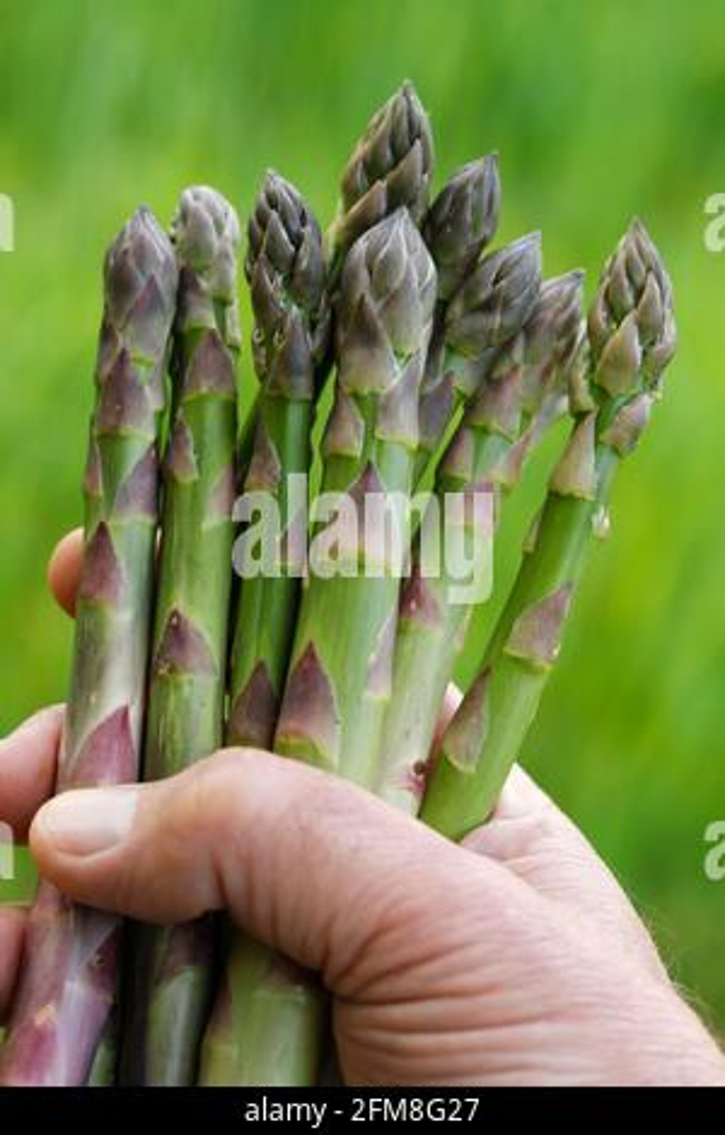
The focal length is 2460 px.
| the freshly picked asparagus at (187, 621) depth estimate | 45.1 centimetres |
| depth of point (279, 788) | 41.9 centimetres |
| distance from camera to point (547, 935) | 41.6 centimetres |
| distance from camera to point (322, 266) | 47.6 centimetres |
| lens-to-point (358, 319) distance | 45.3 centimetres |
